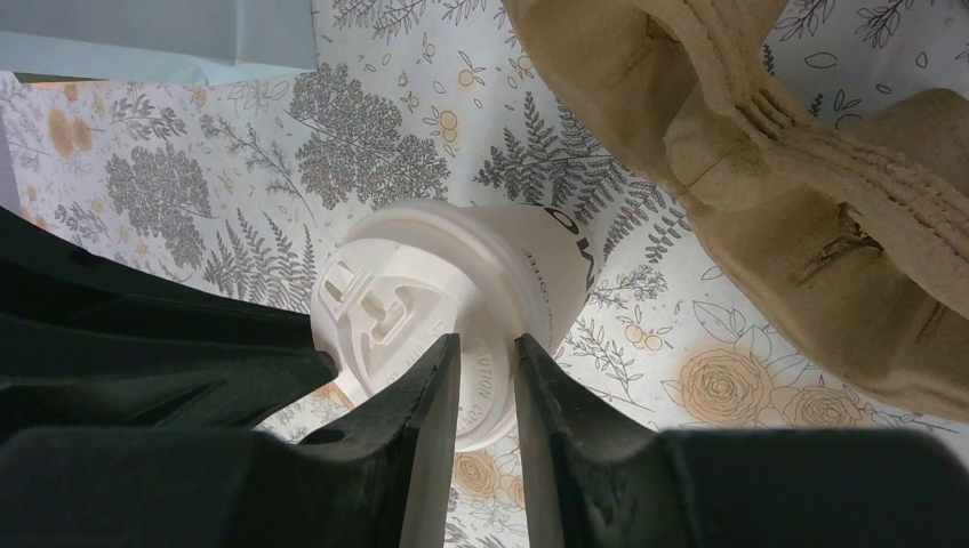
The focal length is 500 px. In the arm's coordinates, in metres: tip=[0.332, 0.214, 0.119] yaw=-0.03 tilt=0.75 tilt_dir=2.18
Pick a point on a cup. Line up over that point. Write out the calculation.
Cup: pixel (479, 271)
Where the gripper would land: (490, 337)
Offset right in the picture ~ -0.004 m
Offset up in the picture ~ 0.021 m
Picture right, in the arm's axes = (cos(yaw), sin(yaw)) = (cos(-0.03), sin(-0.03)) = (1.000, -0.030)
Picture up, in the arm's axes = (-sin(yaw), cos(yaw)) = (0.030, 1.000)
Move = offset right * picture right + offset up * picture up = -0.004 * (1.000, -0.030) + 0.021 * (0.030, 1.000) = (-0.003, 0.021) m
Target = tip + move = (0.332, 0.214) + (-0.003, 0.021) = (0.329, 0.235) m
Distance to move = sqrt((-0.003)**2 + 0.021**2) = 0.021 m
Lined up before the move (within 0.02 m)? 0.021 >= 0.02, so no
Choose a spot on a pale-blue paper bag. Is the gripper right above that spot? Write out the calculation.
Pale-blue paper bag: pixel (210, 42)
Where the gripper would land: (490, 337)
Offset right in the picture ~ -0.185 m
Offset up in the picture ~ 0.104 m
Picture right, in the arm's axes = (cos(yaw), sin(yaw)) = (cos(-0.03), sin(-0.03)) = (1.000, -0.030)
Picture up, in the arm's axes = (-sin(yaw), cos(yaw)) = (0.030, 1.000)
Move = offset right * picture right + offset up * picture up = -0.185 * (1.000, -0.030) + 0.104 * (0.030, 1.000) = (-0.182, 0.110) m
Target = tip + move = (0.332, 0.214) + (-0.182, 0.110) = (0.150, 0.324) m
Distance to move = sqrt((-0.182)**2 + 0.110**2) = 0.213 m
Lined up (within 0.02 m)? 0.213 >= 0.02, so no
